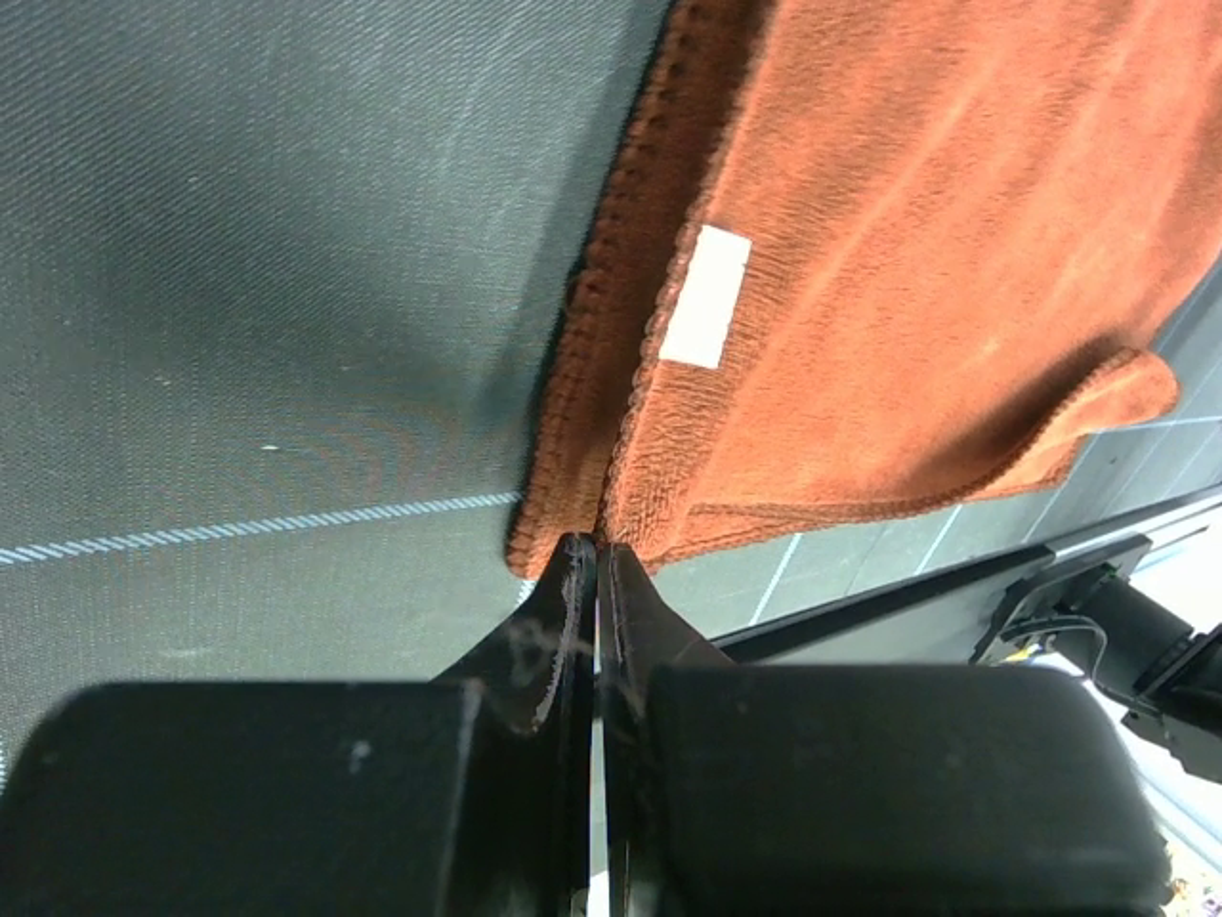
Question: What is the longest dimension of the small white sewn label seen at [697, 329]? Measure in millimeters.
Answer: 28 mm

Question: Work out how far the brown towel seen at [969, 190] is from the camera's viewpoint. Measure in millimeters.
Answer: 189 mm

